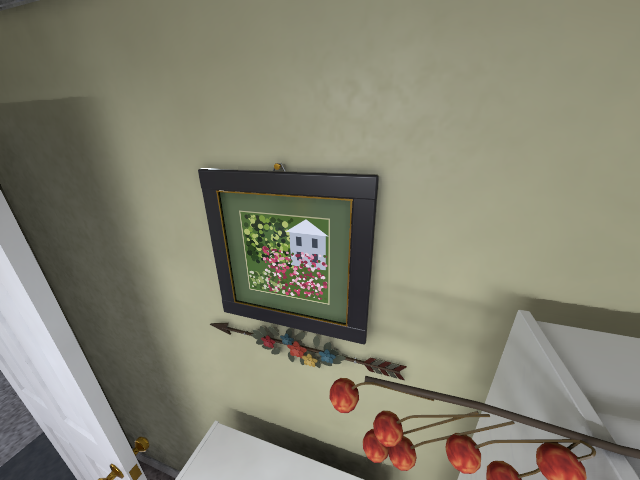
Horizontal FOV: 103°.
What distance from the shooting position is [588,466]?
0.770 feet

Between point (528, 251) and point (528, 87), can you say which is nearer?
point (528, 87)

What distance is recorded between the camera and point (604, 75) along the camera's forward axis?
36.5 cm

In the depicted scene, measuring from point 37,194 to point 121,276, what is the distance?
411 millimetres

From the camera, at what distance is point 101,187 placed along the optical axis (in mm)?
790

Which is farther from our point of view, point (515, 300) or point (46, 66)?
point (46, 66)

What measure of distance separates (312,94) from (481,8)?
289 mm

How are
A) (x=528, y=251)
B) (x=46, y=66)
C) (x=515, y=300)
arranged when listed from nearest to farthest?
(x=528, y=251) → (x=515, y=300) → (x=46, y=66)

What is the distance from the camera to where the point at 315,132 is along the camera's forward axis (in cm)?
52.2

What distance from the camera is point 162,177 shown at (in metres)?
0.70

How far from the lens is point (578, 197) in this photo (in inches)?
16.78

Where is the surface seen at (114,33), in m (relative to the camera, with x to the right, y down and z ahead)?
(-0.472, -0.474, 0.581)

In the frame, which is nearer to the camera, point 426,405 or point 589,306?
point 589,306

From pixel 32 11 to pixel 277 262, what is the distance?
34.24 inches

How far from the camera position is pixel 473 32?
1.283 ft

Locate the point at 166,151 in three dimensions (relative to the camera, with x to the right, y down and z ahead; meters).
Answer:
(-0.400, -0.231, 0.660)

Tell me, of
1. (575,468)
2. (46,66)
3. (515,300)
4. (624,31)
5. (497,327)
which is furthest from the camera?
(46,66)

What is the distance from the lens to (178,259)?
0.80m

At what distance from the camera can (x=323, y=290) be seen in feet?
2.12

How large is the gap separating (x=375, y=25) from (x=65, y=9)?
2.422ft

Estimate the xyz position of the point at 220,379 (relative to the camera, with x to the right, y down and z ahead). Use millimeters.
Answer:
(-388, 544, 987)

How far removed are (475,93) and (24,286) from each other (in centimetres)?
94.6

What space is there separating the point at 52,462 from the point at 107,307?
1.51m
